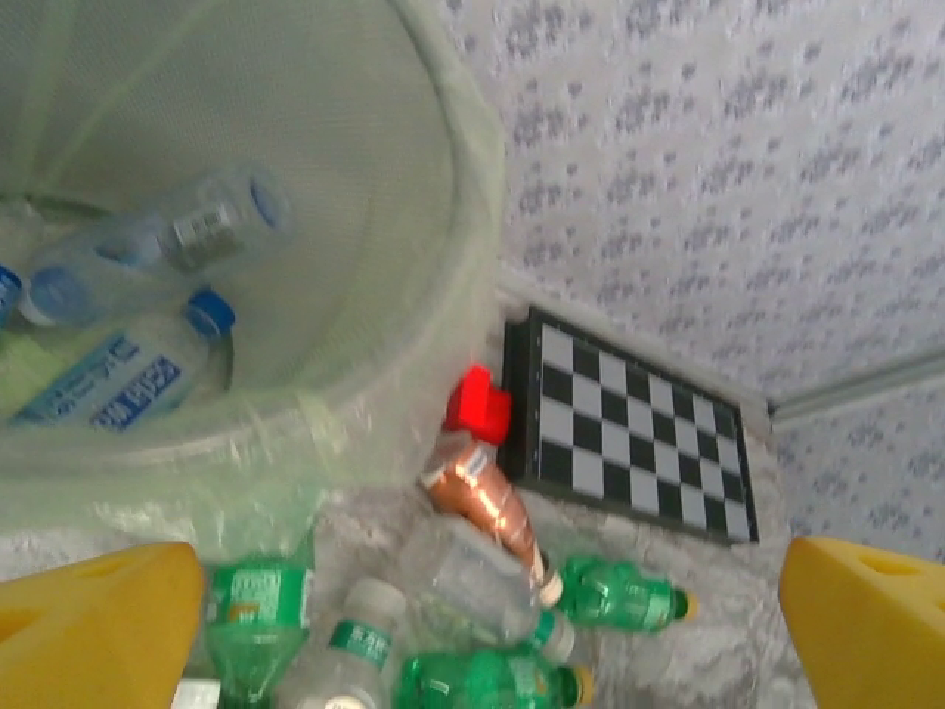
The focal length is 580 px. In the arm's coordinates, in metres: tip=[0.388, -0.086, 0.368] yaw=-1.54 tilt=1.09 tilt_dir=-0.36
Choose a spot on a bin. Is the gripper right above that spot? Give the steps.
Bin: at (371, 192)
Going straight down, the gripper lands at: (151, 646)
Offset right in the image ≈ 0.018 m
Offset up in the image ≈ 0.190 m
Image right, in the arm's axes = (cos(yaw), sin(yaw)) = (cos(-1.54), sin(-1.54)) = (0.031, -1.000)
Image up, in the arm's axes = (-sin(yaw), cos(yaw)) = (1.000, 0.031)
Move = offset right × image right + offset up × image up = 0.018 × (0.031, -1.000) + 0.190 × (1.000, 0.031) = (0.191, -0.012) m
New position = tip + move = (0.388, -0.086) + (0.191, -0.012) = (0.579, -0.098) m
Distance to move = √(0.191² + (-0.012)²) = 0.191 m
Lined up (within 0.02 m)? 0.191 ≥ 0.02, so no
